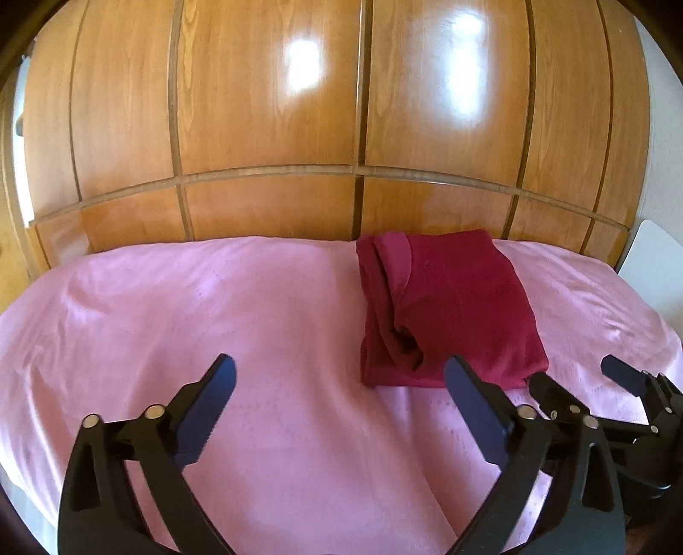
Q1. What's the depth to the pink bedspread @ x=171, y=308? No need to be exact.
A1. Roughly 13 in.

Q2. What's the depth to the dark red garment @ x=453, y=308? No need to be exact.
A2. Roughly 9 in.

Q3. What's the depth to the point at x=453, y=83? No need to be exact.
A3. Roughly 14 in.

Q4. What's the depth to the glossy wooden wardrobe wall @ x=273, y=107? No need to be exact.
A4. Roughly 16 in.

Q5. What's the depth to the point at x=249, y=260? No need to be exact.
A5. Roughly 16 in.

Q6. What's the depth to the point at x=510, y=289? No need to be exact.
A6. Roughly 10 in.

